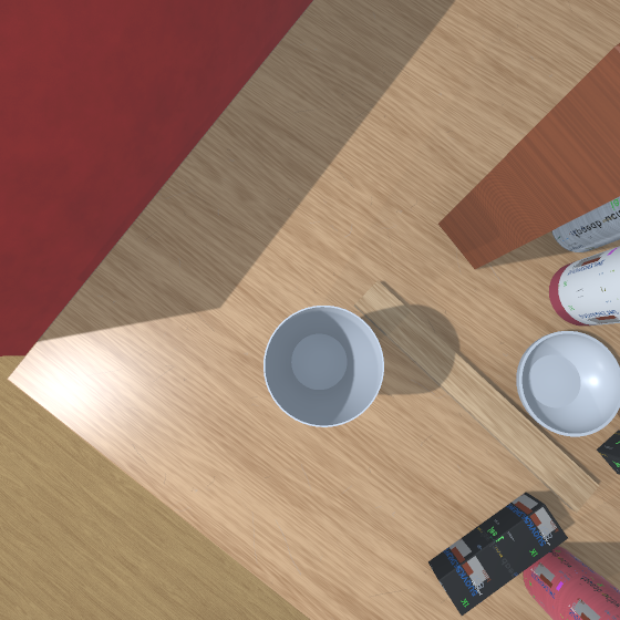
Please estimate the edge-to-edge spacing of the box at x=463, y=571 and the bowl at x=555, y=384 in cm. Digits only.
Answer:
6.1
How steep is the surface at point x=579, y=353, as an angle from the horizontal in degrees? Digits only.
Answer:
40
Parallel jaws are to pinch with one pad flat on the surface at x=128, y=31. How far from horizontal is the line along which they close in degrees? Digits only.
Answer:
0
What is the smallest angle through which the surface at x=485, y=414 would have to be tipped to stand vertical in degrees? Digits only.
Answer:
90
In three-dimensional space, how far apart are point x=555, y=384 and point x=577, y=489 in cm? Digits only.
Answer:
9.5
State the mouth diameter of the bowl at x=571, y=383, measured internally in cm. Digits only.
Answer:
8.9
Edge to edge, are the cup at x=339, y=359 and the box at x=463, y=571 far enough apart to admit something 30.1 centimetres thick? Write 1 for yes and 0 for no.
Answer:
0
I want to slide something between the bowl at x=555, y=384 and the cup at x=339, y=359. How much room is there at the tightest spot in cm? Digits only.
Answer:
14.7
